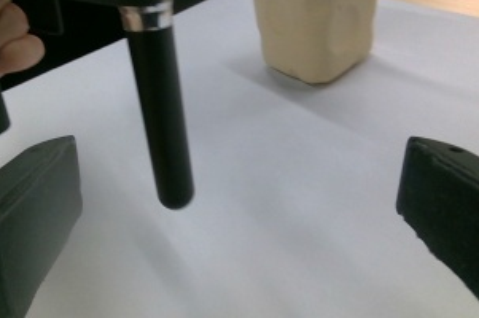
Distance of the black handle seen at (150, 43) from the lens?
4.3 inches
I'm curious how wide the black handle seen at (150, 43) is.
0.5 inches
